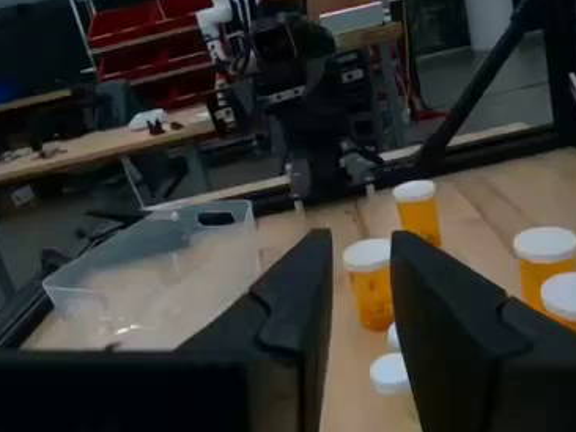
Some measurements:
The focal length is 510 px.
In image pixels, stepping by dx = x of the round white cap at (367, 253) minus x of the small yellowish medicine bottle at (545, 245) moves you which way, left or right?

left

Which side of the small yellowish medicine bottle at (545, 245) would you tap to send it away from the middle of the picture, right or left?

left

